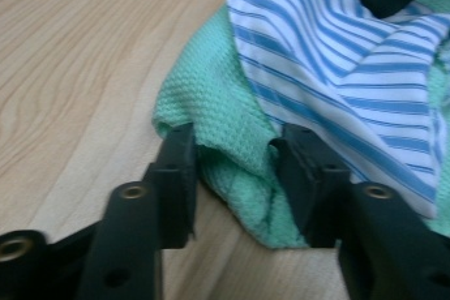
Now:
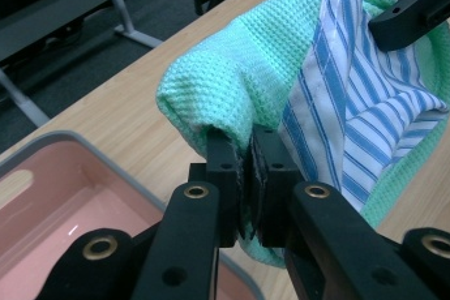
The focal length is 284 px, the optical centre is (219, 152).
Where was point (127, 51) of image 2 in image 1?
out of view
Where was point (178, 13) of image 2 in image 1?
out of view
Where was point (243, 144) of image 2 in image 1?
moved
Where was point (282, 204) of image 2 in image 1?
on the gripper
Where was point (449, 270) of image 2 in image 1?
on the gripper
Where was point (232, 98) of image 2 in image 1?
moved
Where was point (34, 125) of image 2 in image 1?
out of view
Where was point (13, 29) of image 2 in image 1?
out of view
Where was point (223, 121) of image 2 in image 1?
moved
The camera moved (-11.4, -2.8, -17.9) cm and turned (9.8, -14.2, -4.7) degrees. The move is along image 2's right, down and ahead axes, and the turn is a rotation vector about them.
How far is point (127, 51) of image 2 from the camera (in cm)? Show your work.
Same point in image 1: out of view, so can't triangulate
Depth by eye ≈ 171.7 cm
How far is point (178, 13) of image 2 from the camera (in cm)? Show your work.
Same point in image 1: out of view, so can't triangulate
Depth by eye ≈ 193.0 cm
